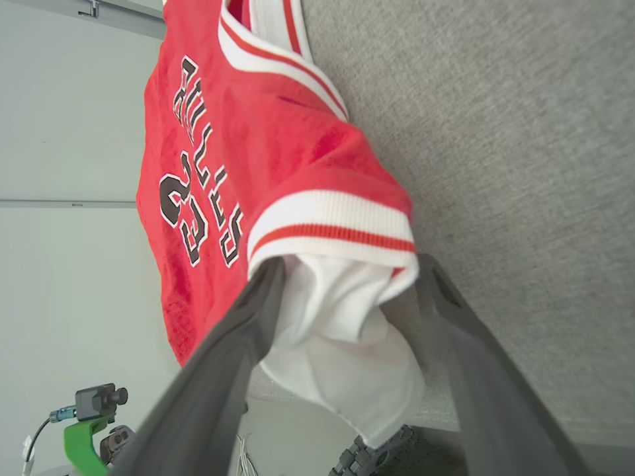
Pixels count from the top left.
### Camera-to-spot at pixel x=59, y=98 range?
approximately 831 millimetres

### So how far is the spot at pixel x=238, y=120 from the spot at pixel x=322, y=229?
approximately 94 millimetres

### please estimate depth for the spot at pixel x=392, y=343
approximately 125 millimetres

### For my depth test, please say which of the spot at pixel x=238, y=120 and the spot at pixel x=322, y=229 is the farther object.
the spot at pixel x=238, y=120

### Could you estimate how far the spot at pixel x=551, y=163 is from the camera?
approximately 79 millimetres

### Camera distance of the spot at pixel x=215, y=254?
approximately 252 millimetres

